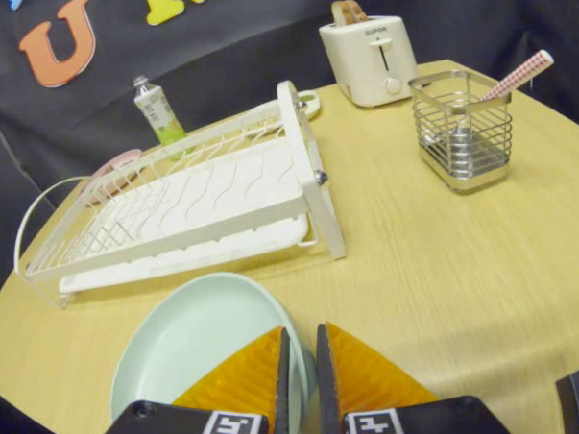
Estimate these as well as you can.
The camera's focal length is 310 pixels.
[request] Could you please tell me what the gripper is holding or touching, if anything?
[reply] The gripper appears to be gripping the rim of a pale green, round dish.
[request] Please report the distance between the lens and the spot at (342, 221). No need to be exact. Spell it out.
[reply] twenty-nine centimetres
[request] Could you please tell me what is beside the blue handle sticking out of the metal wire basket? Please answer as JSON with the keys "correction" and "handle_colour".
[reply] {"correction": "The handle sticking out of the metal wire basket is not blue; it has a red or pink and white pattern.", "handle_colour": "red or pink and white"}
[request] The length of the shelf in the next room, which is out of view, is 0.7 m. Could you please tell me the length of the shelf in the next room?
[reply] The shelf in the next room is 0.7 m long.
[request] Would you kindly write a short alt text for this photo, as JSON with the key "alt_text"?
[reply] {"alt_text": "A gripper with orange fingers on a light wooden tabletop with kitchen items, in front of a dark backdrop."}
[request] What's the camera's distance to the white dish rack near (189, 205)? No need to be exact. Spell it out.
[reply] forty centimetres
